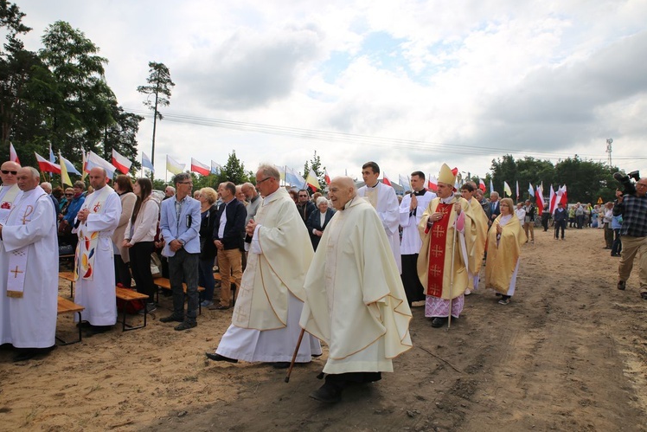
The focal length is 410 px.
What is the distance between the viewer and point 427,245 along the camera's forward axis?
682 centimetres

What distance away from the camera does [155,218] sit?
677cm

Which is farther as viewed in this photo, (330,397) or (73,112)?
(73,112)

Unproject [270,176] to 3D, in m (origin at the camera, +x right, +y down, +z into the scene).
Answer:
(-0.61, -0.46, 4.76)

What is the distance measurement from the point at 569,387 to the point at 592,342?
1.86 metres

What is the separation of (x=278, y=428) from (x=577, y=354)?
13.1ft

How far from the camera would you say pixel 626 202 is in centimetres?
856

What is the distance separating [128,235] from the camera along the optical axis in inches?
274

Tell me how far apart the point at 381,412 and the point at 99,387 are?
2.85 metres

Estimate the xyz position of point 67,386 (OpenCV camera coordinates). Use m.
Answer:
(-2.62, 1.75, 4.22)

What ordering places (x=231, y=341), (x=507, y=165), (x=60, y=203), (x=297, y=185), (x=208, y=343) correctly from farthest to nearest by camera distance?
(x=507, y=165) > (x=297, y=185) > (x=60, y=203) > (x=208, y=343) > (x=231, y=341)

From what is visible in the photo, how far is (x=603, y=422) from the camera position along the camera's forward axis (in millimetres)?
3502

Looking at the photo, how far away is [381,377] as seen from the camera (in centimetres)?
409

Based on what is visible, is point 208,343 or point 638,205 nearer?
point 208,343

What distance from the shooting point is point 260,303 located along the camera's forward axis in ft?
15.1

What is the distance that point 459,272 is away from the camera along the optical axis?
21.1ft

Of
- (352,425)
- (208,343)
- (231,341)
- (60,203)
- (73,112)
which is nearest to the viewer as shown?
(352,425)

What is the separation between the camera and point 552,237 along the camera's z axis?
77.1ft

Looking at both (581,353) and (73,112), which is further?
(73,112)

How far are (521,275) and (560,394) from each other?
7.80m

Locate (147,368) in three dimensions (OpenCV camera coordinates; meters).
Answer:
(-2.01, 1.74, 4.72)

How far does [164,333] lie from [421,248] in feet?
13.9

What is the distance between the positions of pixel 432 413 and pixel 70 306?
4814 millimetres
